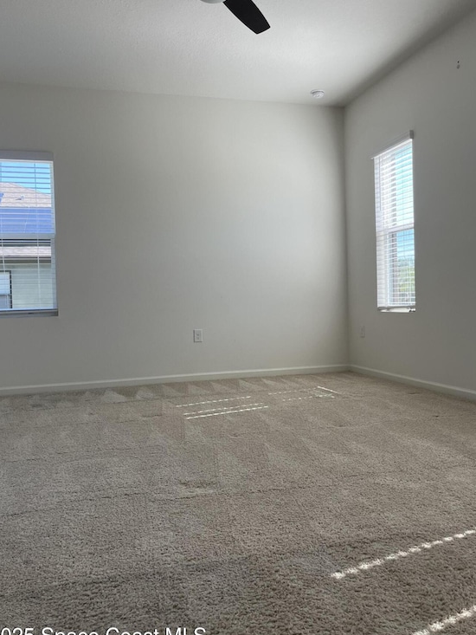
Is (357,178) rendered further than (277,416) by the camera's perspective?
Yes

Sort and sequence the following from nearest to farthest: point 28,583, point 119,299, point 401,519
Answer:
point 28,583 < point 401,519 < point 119,299

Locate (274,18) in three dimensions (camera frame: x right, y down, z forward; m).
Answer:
(0.24, -1.99, 3.25)

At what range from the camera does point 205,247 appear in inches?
182

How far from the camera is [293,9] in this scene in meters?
3.14

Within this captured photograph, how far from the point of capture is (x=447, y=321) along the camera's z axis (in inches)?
140

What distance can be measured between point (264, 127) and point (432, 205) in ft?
6.21

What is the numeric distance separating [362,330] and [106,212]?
2.59 metres

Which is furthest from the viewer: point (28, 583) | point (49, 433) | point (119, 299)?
point (119, 299)

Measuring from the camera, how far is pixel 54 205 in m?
4.28

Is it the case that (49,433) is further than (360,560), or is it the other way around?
(49,433)

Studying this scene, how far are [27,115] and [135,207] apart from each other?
1157 millimetres

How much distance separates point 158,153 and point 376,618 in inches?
163

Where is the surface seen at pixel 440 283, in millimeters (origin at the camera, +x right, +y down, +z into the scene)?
(1474, -247, 3602)

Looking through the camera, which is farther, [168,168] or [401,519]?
[168,168]

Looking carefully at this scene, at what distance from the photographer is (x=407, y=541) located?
1.45 m

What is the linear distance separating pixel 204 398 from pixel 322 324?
5.54 feet

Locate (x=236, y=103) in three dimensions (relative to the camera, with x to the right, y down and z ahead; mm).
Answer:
(-12, -2027, 4664)

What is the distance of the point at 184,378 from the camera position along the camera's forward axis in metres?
4.56

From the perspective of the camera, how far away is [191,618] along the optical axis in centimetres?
114

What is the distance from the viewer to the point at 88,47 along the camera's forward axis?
357 centimetres

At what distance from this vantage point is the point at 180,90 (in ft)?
14.5

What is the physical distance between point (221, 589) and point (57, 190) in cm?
381
